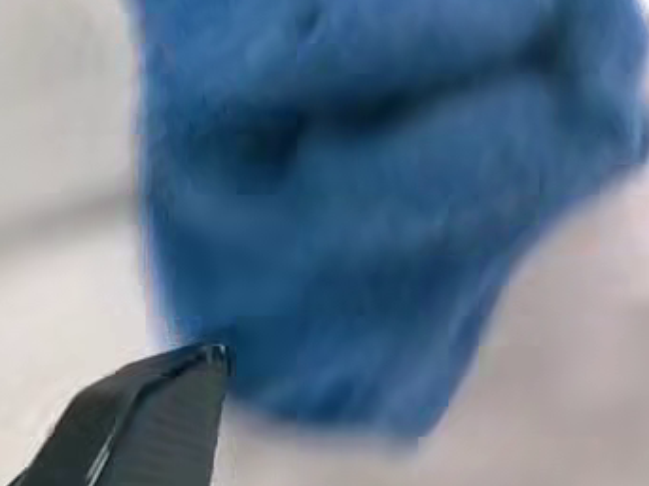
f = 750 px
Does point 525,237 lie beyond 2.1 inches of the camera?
yes
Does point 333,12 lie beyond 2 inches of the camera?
yes
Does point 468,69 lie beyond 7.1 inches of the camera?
no
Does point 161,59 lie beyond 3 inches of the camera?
yes
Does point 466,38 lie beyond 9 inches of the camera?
no
